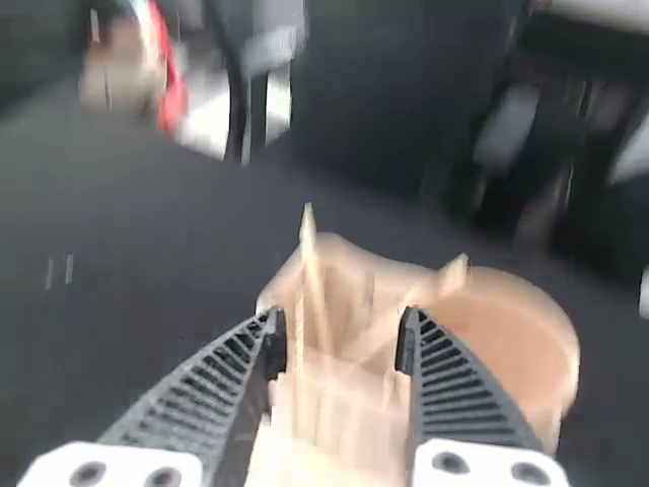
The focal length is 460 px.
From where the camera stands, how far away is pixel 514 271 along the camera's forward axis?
42.9 cm

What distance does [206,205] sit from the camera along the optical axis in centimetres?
47.5

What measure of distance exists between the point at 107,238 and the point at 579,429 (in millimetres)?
432

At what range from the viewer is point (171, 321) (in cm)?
38.9

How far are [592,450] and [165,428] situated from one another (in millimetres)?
352

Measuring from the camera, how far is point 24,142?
53.8 cm

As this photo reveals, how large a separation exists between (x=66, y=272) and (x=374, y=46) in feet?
1.426

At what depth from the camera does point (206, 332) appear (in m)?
0.383

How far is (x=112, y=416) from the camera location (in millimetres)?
341

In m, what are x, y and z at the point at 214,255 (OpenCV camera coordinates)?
(-0.099, 0.017, 0.435)

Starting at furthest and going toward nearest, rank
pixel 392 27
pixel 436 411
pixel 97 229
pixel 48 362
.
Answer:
pixel 392 27 → pixel 97 229 → pixel 48 362 → pixel 436 411

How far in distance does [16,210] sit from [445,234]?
1.424 feet

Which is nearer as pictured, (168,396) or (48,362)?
(168,396)

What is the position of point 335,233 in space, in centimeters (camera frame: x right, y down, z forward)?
(1.6, -0.3, 45.5)

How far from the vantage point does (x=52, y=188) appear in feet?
1.611

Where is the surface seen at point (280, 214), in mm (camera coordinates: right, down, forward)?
(-39, -23, 468)

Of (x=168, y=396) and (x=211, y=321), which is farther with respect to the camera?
(x=211, y=321)

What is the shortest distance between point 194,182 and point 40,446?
0.276 m

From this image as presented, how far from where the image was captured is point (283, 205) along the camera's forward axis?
476mm

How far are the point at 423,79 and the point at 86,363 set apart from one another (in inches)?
19.40

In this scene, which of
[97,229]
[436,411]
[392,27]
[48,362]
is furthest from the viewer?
[392,27]

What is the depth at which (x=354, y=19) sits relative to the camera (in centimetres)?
57.0

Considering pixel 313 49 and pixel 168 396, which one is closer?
pixel 168 396
